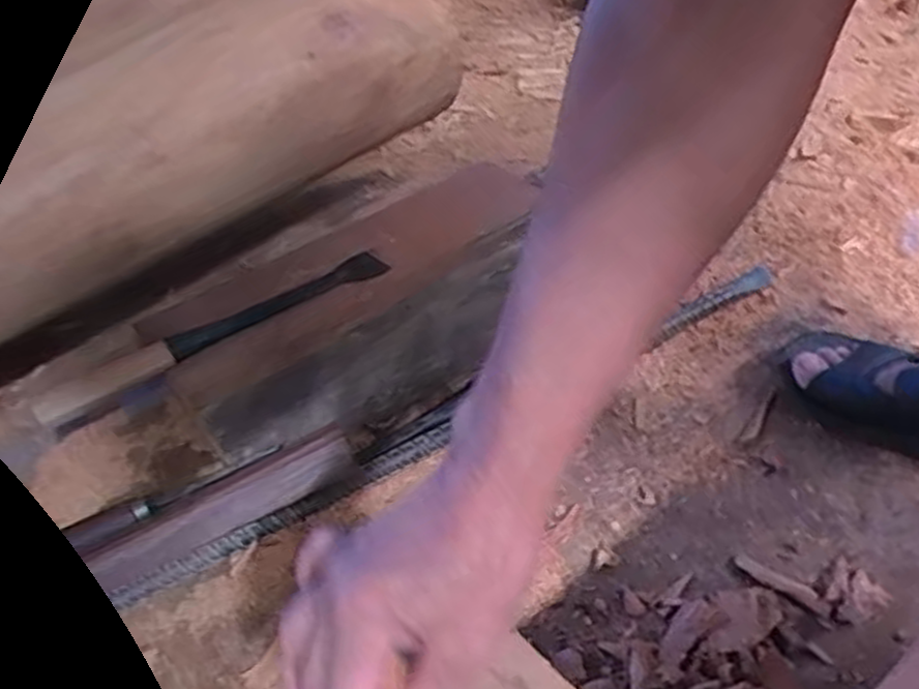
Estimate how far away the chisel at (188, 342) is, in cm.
79.0
